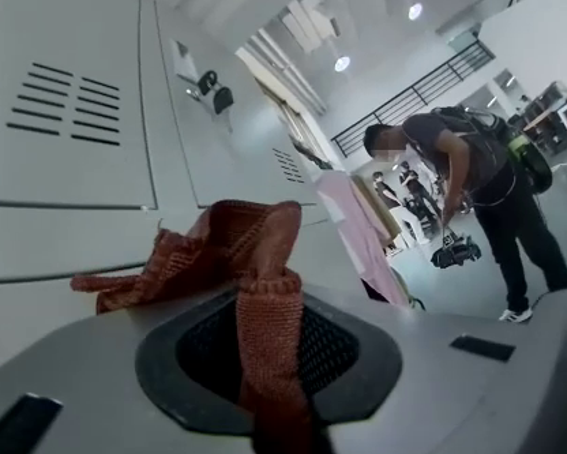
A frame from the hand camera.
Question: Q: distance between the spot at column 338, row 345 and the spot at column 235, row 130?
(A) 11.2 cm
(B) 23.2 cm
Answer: B

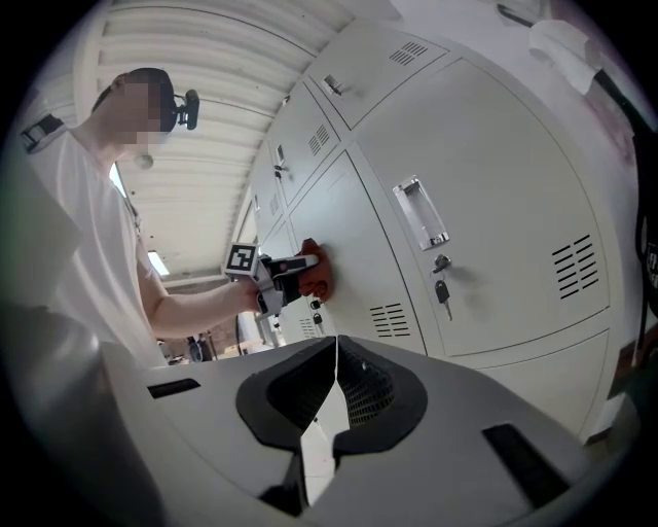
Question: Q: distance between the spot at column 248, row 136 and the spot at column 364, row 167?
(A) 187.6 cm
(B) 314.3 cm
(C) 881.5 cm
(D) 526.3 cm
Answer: A

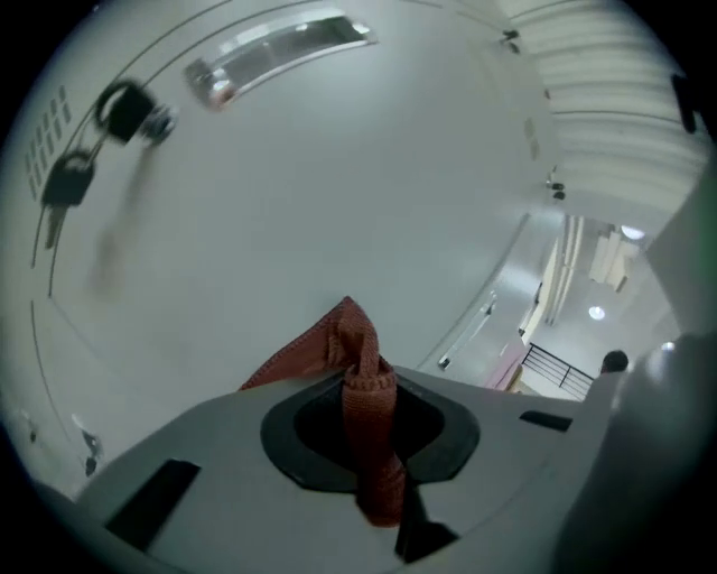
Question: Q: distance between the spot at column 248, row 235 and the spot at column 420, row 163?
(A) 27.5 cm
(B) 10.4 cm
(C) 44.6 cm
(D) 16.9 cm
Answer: B

